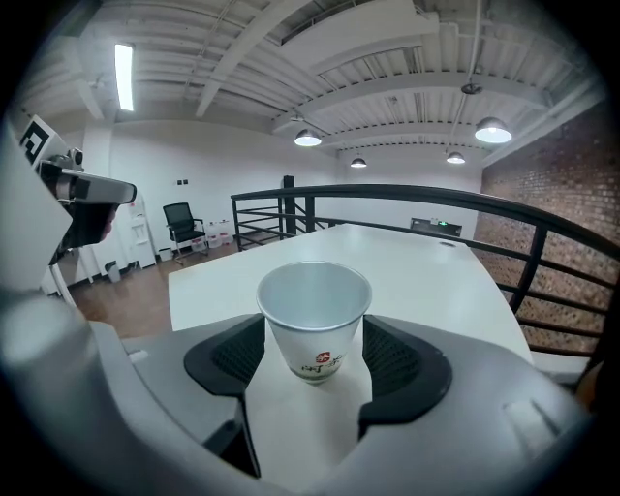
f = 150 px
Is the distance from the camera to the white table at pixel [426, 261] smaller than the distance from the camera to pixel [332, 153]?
Yes.
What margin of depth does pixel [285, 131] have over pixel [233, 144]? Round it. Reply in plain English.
Around 0.8 m, I think.
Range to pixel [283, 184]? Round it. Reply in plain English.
Around 2.6 m.
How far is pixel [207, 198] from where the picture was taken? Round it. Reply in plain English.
Looks like 2.7 m.
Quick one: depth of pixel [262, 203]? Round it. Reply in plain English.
3.6 m or so.
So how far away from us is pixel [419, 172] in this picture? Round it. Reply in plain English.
About 4.0 m.
